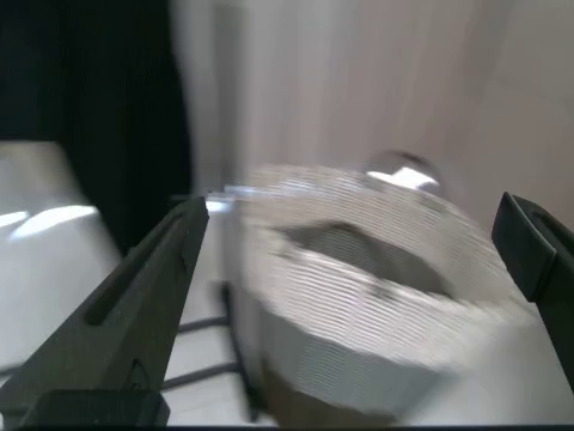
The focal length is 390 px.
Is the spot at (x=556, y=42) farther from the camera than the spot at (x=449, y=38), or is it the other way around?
Measured from the camera, the farther of the spot at (x=556, y=42) and the spot at (x=449, y=38) is the spot at (x=449, y=38).
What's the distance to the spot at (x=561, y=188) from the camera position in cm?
The distance from the camera to the spot at (x=561, y=188) is 109.2 cm.
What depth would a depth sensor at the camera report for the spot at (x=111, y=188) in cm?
The distance between the camera and the spot at (x=111, y=188) comes out to 57.4 cm.
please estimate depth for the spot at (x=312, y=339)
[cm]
The spot at (x=312, y=339) lies at roughly 61.3 cm from the camera.
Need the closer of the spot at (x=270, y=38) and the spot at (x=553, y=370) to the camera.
The nearer to the camera, of the spot at (x=270, y=38) and the spot at (x=553, y=370), is the spot at (x=553, y=370).
